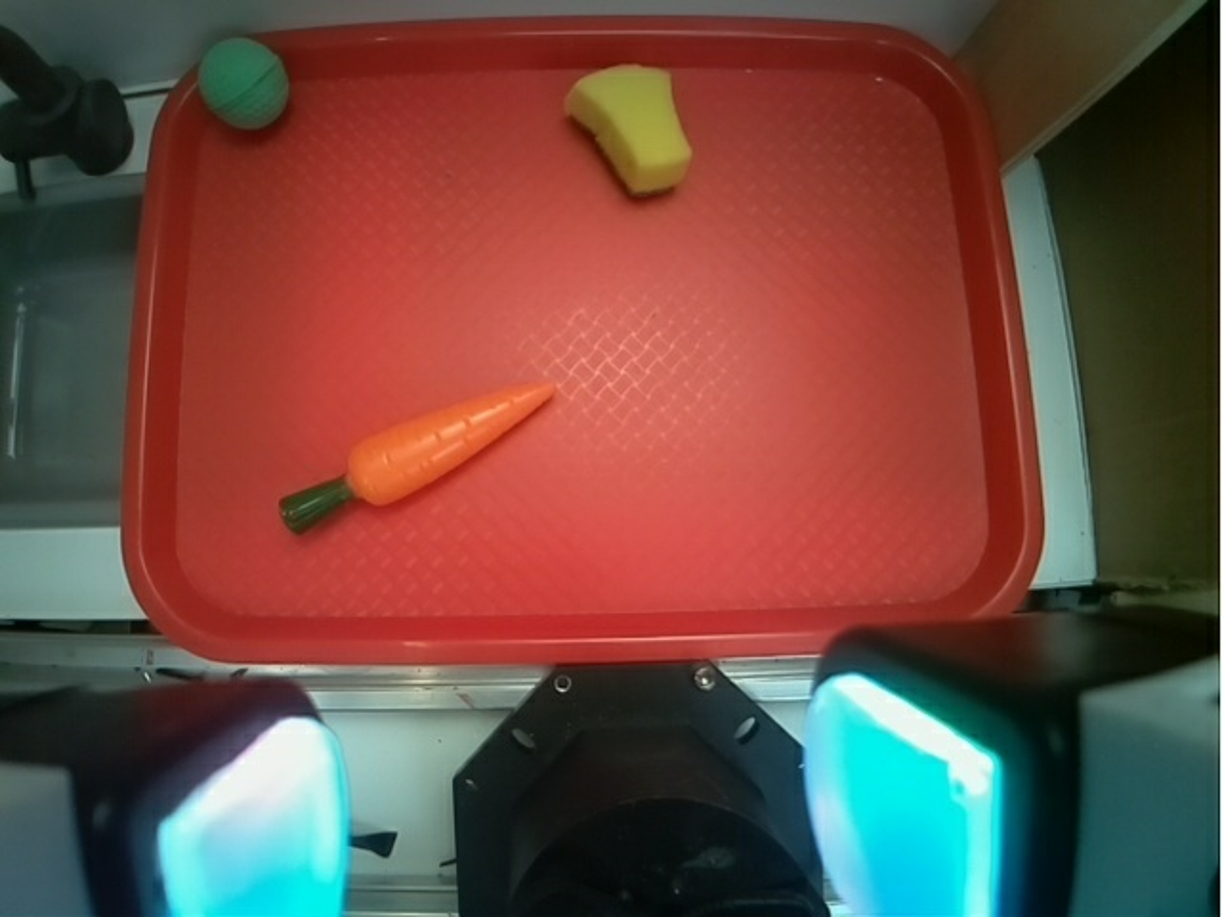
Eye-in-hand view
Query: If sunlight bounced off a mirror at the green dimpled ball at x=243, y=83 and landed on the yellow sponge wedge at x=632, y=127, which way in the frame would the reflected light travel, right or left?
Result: Right
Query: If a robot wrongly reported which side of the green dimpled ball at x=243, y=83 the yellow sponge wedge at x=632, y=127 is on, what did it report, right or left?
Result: Left
